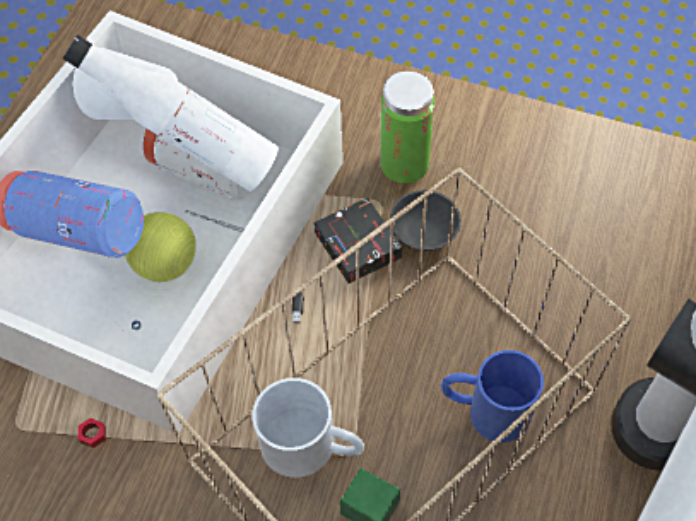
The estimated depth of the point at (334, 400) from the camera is 1.09 m.
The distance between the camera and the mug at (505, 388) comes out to 1.09 m.
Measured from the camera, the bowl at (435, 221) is 1.21 m away.
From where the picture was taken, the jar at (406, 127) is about 1.14 m away.
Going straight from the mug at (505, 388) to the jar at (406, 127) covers 0.32 m.
